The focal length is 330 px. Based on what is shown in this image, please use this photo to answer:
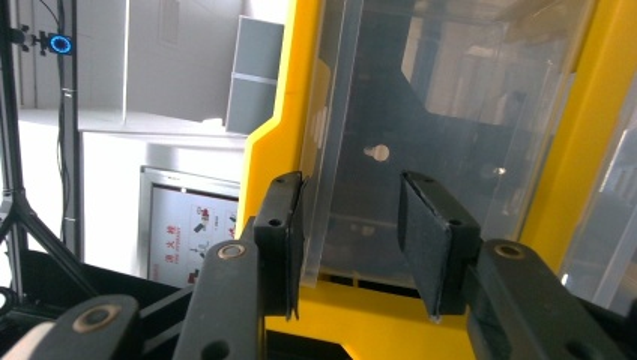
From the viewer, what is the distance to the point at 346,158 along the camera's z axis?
0.331ft

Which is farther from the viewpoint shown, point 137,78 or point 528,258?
point 137,78

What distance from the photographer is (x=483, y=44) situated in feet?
0.307

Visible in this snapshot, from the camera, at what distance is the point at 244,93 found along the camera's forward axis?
1914mm

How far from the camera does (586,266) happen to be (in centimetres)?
9.4

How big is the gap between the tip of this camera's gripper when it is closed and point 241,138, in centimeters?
178.2

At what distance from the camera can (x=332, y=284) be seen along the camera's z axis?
0.106 m

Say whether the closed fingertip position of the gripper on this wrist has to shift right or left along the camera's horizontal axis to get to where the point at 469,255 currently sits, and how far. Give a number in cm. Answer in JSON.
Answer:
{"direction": "right", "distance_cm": 2.4}

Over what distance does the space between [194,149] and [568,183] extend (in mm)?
1413

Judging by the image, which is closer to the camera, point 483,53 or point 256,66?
point 483,53

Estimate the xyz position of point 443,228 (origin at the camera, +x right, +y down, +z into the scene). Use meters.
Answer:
(0.027, 0.011, 0.072)

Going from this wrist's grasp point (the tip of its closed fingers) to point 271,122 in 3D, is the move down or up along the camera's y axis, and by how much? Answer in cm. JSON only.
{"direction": "up", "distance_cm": 2.6}

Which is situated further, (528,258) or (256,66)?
(256,66)

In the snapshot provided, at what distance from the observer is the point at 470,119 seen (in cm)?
9.8

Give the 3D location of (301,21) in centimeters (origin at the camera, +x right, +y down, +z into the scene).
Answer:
(-0.5, -4.2, 8.5)

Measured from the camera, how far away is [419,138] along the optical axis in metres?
0.100

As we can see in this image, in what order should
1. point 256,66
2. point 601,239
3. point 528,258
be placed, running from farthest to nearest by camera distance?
point 256,66
point 601,239
point 528,258

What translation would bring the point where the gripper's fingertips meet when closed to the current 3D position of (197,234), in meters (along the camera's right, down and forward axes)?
(-0.530, 0.225, 1.280)

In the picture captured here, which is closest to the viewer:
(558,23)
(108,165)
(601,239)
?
(558,23)

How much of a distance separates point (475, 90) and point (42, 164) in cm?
175.1

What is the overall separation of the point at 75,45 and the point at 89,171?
51.1 cm

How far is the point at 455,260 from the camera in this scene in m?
0.072

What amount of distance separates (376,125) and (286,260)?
0.165 ft

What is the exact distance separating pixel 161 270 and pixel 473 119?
160.6cm

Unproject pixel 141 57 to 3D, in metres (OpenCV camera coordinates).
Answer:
(-1.116, -0.774, 2.039)

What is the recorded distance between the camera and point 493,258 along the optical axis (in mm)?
66

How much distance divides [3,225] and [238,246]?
58.68 inches
